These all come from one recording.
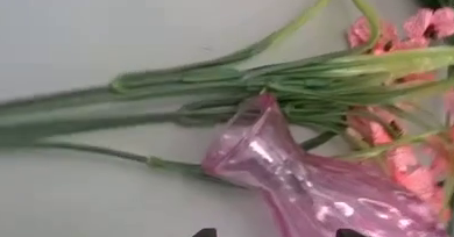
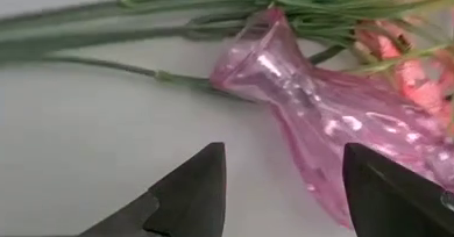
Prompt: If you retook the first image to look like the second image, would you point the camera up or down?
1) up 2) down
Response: 2)

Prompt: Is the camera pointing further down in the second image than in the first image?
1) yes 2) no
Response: 1)

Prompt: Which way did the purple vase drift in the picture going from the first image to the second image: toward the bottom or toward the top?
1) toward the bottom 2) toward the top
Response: 2)

